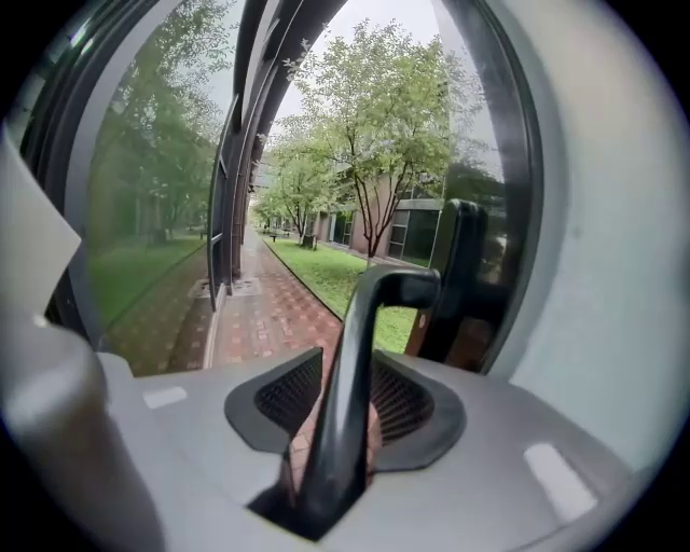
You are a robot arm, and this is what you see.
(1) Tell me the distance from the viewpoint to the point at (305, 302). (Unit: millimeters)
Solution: 2617
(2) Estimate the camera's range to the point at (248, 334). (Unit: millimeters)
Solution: 1650
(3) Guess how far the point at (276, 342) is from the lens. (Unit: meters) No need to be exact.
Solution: 1.64
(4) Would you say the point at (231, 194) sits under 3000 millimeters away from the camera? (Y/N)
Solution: Y.
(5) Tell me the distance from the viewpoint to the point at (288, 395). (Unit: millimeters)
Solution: 77
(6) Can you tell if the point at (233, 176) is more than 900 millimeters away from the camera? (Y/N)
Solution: Y.
